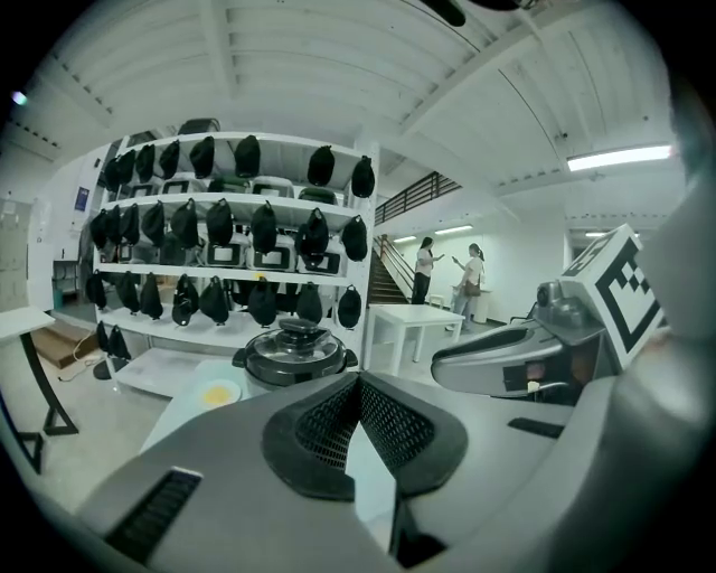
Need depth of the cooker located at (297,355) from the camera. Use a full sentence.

Looking through the camera, the cooker located at (297,355) is about 1.1 ft away.

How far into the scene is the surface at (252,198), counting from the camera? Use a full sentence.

The surface at (252,198) has a depth from the camera of 2.5 ft.

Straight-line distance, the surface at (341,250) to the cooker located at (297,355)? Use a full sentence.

From the surface at (341,250) to the cooker located at (297,355) it is 3.1 ft.

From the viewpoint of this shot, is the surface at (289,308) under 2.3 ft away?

no

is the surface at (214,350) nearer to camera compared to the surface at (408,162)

yes

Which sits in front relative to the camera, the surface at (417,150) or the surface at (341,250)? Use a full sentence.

Between the surface at (417,150) and the surface at (341,250), the one closer to the camera is the surface at (341,250).

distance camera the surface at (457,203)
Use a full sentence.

Along the camera's viewing axis, the surface at (457,203) is 11.1 ft out.

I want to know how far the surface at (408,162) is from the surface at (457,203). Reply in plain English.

Straight-line distance, the surface at (408,162) to the surface at (457,203): 4.9 ft.

